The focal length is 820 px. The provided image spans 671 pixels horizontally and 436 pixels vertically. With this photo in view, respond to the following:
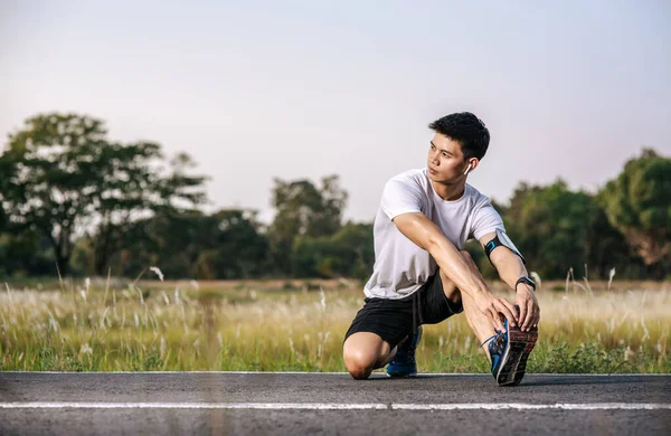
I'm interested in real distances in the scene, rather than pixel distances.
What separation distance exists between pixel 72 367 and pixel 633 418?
435 cm

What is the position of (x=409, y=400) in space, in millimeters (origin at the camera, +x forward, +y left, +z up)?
(4016, -365, -897)

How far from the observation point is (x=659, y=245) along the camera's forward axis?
58.8 meters

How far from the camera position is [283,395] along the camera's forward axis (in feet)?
13.9

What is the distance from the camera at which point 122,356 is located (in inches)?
272

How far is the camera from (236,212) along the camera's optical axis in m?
63.3

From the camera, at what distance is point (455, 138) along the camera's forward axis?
4.86m

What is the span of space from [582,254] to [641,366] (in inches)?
2425

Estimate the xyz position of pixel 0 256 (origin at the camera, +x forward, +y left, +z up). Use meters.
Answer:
(44.38, 18.16, -2.09)

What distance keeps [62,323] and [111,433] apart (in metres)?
7.50

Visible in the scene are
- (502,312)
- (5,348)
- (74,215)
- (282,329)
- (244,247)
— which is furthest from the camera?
(244,247)

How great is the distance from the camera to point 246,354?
7051 millimetres

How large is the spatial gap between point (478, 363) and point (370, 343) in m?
1.42

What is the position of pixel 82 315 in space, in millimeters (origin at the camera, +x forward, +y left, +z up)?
(6887, 2131, -823)

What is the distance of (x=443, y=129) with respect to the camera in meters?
4.93

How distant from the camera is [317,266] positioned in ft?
201

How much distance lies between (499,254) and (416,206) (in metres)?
0.58

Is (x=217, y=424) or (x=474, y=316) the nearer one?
(x=217, y=424)

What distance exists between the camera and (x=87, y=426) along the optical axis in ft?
10.9

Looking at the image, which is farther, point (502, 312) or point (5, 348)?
point (5, 348)

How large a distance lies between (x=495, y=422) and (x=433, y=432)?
1.13 ft

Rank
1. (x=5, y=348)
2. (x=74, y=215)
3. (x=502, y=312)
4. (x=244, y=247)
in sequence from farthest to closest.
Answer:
(x=244, y=247) > (x=74, y=215) > (x=5, y=348) > (x=502, y=312)

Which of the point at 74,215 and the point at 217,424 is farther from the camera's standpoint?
the point at 74,215
